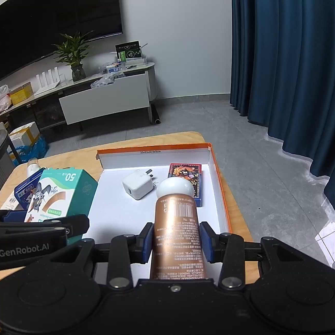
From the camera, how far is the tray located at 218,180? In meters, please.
The depth is 0.280 m.
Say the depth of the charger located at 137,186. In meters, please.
0.310 m or so.
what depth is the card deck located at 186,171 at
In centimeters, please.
Close to 34.0 cm.
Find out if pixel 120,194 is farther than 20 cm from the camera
yes
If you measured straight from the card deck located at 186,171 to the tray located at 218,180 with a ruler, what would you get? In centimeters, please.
approx 7.5 cm
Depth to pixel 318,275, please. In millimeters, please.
44 mm.
